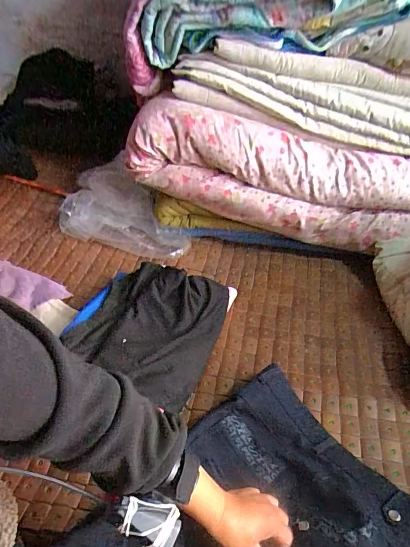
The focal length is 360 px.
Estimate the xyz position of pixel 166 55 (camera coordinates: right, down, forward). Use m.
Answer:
(-0.071, -0.402, 0.822)

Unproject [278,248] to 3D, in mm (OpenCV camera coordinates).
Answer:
(194, -47, 966)

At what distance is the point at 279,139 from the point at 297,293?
324 mm

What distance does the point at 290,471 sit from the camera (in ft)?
1.557

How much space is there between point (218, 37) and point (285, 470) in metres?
0.793

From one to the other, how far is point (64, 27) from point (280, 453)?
1.485 meters

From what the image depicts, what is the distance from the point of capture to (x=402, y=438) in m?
0.536

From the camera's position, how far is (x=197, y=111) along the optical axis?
839 millimetres

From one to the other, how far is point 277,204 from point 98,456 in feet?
2.259

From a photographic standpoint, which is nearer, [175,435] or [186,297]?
[175,435]

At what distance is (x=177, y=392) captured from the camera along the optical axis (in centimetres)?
59.0

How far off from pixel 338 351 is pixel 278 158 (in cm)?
41.1

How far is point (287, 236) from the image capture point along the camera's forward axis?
0.926 meters

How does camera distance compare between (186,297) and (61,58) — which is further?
(61,58)

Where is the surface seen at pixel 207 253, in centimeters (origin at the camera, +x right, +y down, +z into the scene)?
(0.8, -3.4, 95.6)

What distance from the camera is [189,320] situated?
0.685 meters

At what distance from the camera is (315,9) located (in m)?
0.717

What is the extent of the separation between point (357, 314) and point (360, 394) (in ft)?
0.779

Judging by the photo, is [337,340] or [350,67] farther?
[350,67]

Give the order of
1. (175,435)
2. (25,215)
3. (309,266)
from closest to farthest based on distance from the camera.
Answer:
(175,435) < (309,266) < (25,215)

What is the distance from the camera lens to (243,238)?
979mm

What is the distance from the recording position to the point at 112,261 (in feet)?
2.901

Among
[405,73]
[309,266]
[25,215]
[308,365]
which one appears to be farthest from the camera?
[25,215]
